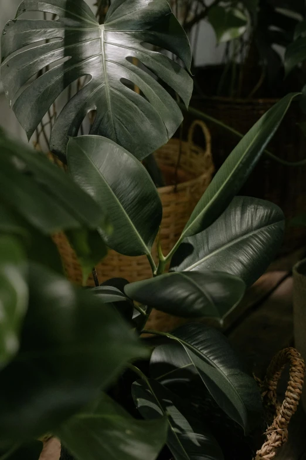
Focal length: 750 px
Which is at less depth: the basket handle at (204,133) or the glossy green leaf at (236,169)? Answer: The closer one is the glossy green leaf.
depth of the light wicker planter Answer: 150 cm or so.
